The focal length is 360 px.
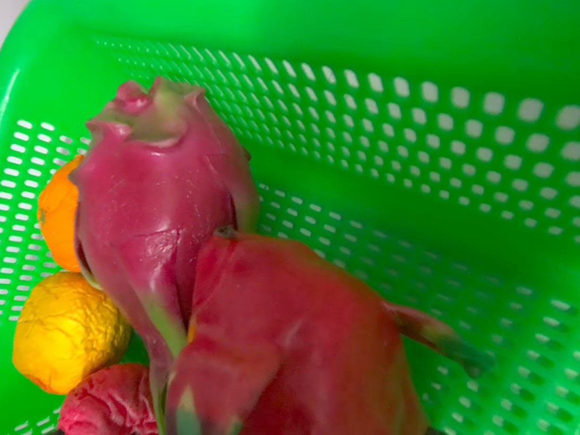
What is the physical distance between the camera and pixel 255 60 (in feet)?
0.410

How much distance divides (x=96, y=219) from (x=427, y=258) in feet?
0.467

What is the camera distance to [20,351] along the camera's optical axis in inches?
7.26

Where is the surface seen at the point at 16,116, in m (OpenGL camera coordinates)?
(-0.165, 0.057, -0.200)

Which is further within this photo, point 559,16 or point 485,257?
point 485,257

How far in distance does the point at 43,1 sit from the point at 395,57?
18.8cm

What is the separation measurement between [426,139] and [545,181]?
0.033 metres

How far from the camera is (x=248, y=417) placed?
0.278 feet

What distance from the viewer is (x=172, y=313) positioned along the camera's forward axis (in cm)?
13.5

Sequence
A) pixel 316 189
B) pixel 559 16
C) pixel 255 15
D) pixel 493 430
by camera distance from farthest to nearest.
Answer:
pixel 316 189 > pixel 493 430 > pixel 255 15 > pixel 559 16

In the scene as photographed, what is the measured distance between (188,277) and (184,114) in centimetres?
6.5

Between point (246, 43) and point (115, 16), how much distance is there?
0.076 metres

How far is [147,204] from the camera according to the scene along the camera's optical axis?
0.444ft

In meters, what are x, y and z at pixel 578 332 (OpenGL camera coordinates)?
(0.102, -0.039, -0.140)

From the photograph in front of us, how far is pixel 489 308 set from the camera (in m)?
0.152

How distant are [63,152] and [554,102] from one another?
24.8 cm

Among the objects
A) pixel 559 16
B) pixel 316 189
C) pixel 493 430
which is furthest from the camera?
pixel 316 189

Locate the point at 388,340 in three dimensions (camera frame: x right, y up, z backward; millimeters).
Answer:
(27, -33, -104)

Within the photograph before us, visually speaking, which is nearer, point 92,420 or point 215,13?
point 215,13

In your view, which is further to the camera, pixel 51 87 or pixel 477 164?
pixel 51 87

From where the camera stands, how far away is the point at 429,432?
0.092 metres

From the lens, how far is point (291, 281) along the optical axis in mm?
102

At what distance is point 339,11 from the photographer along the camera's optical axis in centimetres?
9.6
